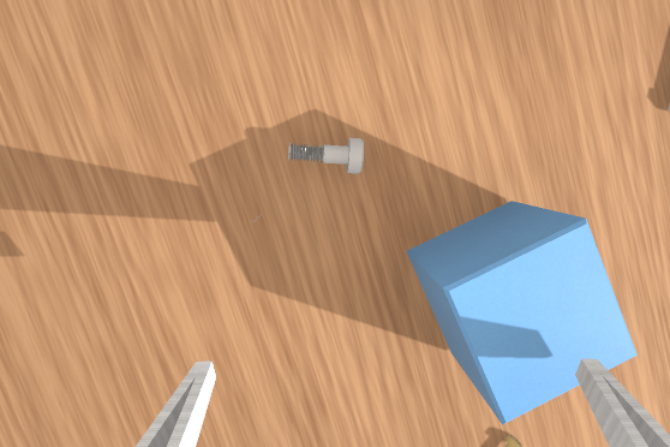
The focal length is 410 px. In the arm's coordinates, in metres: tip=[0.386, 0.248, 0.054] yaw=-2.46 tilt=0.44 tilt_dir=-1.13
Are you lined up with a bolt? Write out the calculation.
Bolt: pixel (333, 154)
Where the gripper would land: (371, 306)
Error right in the picture: about -0.014 m
Error up in the picture: about 0.054 m
Picture right, in the arm's axes = (cos(yaw), sin(yaw)) = (cos(-2.46), sin(-2.46)) = (-0.777, -0.630)
Picture up, in the arm's axes = (-sin(yaw), cos(yaw)) = (0.630, -0.777)
Move = error right * picture right + error up * picture up = -0.014 * (-0.777, -0.630) + 0.054 * (0.630, -0.777) = (0.045, -0.033) m
Target = tip + move = (0.386, 0.248) + (0.045, -0.033) = (0.431, 0.215) m
Length of the move = sqrt(0.045^2 + (-0.033)^2) = 0.056 m
Lined up (within 0.02 m)? 0.056 >= 0.02, so no
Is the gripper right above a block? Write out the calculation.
Block: pixel (522, 303)
Where the gripper would land: (371, 306)
Error right in the picture: about 0.033 m
Error up in the picture: about 0.016 m
Picture right, in the arm's axes = (cos(yaw), sin(yaw)) = (cos(-2.46), sin(-2.46)) = (-0.777, -0.630)
Picture up, in the arm's axes = (-sin(yaw), cos(yaw)) = (0.630, -0.777)
Move = error right * picture right + error up * picture up = 0.033 * (-0.777, -0.630) + 0.016 * (0.630, -0.777) = (-0.016, -0.033) m
Target = tip + move = (0.386, 0.248) + (-0.016, -0.033) = (0.370, 0.215) m
Length of the move = sqrt((-0.016)^2 + (-0.033)^2) = 0.037 m
Lined up (within 0.02 m)? 0.037 >= 0.02, so no
